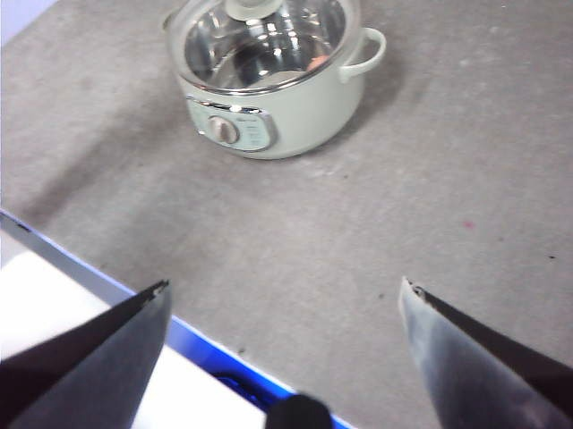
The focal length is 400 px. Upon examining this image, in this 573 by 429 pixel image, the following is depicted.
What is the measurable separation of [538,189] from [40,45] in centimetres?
88.1

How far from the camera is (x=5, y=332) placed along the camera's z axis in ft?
1.605

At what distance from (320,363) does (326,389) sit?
0.98 inches

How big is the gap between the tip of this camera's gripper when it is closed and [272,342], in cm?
32.1

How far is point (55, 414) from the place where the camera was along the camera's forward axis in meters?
0.074

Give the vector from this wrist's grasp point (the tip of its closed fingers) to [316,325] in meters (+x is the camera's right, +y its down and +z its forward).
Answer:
(0.025, 0.096, 0.301)

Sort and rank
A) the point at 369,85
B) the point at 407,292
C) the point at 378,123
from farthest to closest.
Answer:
the point at 369,85 → the point at 378,123 → the point at 407,292

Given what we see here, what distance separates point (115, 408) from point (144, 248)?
44.7 centimetres

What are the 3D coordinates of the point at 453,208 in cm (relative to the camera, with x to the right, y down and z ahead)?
(18.7, -0.5, 47.5)

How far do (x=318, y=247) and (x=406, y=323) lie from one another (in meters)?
0.351

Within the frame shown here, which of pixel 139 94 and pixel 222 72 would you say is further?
pixel 139 94

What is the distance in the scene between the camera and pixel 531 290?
1.364ft

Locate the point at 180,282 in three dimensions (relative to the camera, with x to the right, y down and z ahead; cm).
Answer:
(-13.6, 8.4, 48.6)

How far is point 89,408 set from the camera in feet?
0.279

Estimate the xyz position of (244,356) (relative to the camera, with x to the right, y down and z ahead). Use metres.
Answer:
(-0.052, 0.153, 0.431)

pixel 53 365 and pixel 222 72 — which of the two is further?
pixel 222 72

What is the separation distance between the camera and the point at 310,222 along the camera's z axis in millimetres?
498

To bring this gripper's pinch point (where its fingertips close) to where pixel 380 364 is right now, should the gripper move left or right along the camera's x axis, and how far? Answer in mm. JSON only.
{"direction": "right", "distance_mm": 87}

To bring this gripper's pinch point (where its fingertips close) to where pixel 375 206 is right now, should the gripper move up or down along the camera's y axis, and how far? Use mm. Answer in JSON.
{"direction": "up", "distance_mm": 35}

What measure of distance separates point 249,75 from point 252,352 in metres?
0.392

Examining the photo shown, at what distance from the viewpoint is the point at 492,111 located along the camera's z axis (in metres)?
0.533

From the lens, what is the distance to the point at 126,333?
0.098 meters

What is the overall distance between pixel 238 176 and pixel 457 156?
0.284 metres

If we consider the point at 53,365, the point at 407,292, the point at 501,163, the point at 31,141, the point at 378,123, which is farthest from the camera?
the point at 31,141

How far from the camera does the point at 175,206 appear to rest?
0.542 meters

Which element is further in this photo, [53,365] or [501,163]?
[501,163]

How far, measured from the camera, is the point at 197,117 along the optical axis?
1.659 feet
